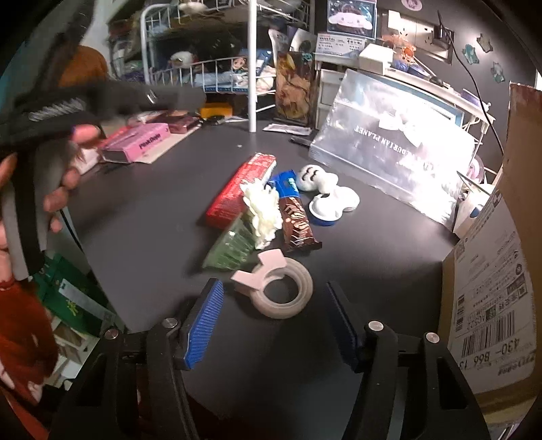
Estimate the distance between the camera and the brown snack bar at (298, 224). Around 16.3cm.
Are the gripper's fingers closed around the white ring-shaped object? No, they're open.
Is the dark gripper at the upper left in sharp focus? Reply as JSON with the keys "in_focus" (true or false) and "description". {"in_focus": false, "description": "The dark gripper at the upper left looks blurry."}
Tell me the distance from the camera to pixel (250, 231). Around 15.0cm.
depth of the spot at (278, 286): Around 14.1cm.
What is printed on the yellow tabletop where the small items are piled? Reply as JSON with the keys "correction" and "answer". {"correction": "The tabletop is dark grey or black, not yellow.", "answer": "No print is visible on it."}
